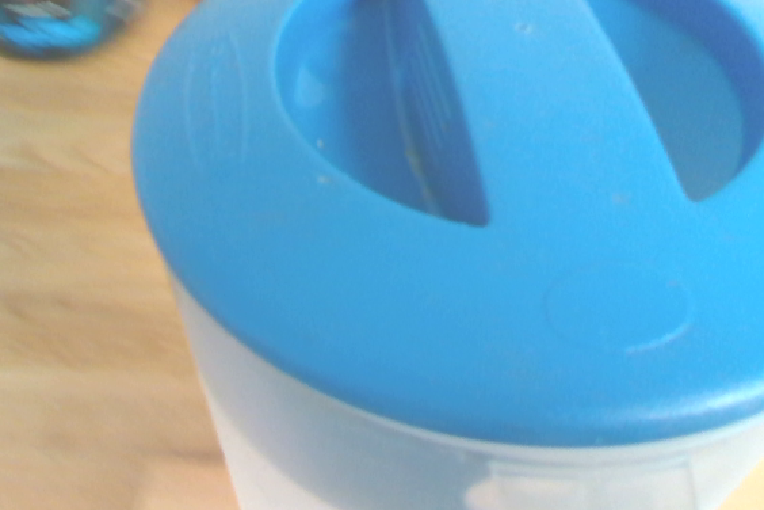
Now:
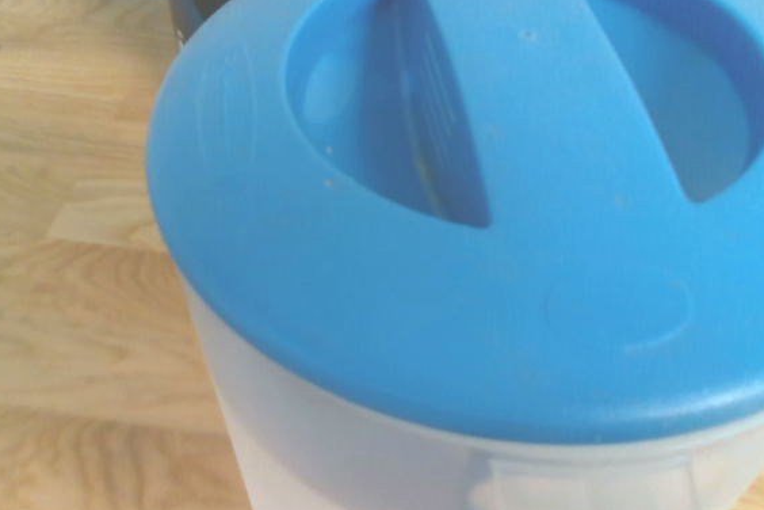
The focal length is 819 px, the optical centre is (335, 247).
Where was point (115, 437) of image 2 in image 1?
out of view
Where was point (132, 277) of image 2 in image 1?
out of view
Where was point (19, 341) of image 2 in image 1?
out of view
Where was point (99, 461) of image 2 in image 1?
out of view
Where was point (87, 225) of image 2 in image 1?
out of view
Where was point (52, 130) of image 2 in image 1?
out of view
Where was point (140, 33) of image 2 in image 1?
out of view
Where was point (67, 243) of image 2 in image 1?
out of view
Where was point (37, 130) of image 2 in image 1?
out of view
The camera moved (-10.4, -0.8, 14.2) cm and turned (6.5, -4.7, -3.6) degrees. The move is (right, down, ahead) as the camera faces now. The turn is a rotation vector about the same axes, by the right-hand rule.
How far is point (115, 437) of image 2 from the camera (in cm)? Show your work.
Match in image 1: out of view, so can't triangulate
Depth by eye ~ 35.9 cm
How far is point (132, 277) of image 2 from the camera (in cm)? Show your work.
Match in image 1: out of view, so can't triangulate
Depth by eye ~ 41.7 cm
